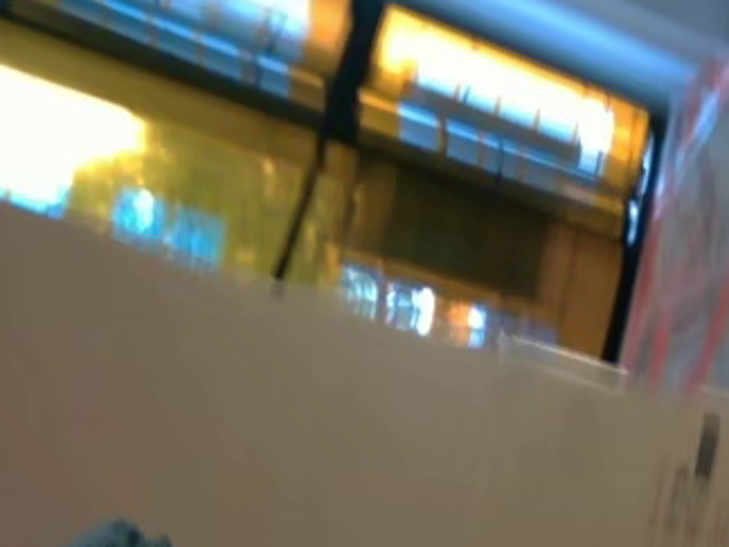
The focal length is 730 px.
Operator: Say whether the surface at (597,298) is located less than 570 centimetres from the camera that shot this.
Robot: yes
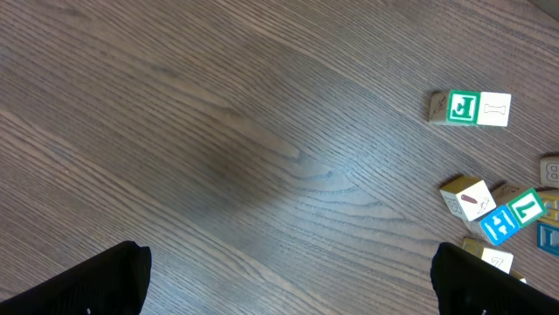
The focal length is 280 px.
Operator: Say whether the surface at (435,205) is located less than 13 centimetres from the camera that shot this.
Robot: no
